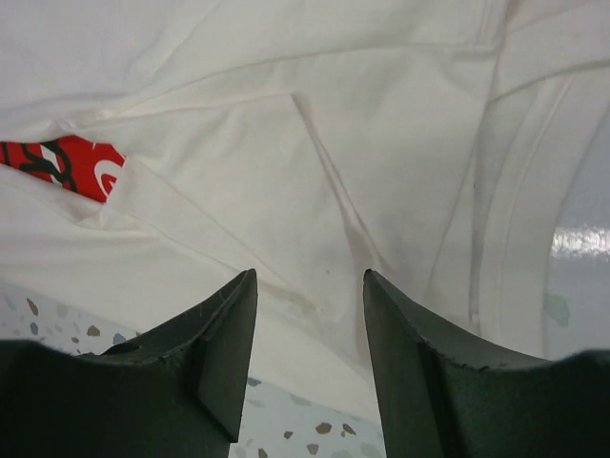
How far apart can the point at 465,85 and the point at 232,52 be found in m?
0.129

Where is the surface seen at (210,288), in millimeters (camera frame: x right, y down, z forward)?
(-73, 38, 268)

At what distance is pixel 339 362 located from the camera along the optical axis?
24.2cm

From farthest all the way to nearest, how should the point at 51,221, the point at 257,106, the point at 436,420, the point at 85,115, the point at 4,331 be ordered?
the point at 4,331
the point at 51,221
the point at 85,115
the point at 257,106
the point at 436,420

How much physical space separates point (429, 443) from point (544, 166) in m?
0.148

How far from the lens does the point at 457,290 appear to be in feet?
0.659

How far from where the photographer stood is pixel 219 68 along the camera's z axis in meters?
0.219

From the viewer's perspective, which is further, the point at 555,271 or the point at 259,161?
the point at 259,161

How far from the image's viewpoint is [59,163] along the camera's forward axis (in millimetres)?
293

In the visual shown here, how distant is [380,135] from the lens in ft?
0.639

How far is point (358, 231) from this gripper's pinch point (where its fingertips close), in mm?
73

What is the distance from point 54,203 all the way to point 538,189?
326 millimetres

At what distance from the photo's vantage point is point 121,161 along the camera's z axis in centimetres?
26.9

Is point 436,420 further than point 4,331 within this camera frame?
No

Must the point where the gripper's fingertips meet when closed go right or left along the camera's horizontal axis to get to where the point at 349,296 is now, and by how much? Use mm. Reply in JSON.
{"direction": "right", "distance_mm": 23}

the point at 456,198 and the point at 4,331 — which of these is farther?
the point at 4,331

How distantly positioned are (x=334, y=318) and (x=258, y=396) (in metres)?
0.096

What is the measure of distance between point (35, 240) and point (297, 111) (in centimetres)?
28.1

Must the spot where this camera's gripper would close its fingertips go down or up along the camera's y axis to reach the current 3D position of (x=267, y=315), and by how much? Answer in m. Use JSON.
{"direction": "down", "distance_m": 0.037}

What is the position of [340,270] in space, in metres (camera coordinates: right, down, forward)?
(0.017, 0.021, 0.224)

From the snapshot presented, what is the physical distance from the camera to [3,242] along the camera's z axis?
13.91 inches

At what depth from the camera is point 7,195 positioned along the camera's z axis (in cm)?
33.0

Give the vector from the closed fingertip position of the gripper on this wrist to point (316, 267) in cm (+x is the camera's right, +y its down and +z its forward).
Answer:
(0.4, 0.2, 8.1)

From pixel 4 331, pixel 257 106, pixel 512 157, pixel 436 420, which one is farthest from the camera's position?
pixel 4 331

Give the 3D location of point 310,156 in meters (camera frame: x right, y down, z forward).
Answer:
(-0.001, -0.045, 0.213)

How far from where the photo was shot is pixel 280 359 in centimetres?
26.0

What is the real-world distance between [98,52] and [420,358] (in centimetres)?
28.4
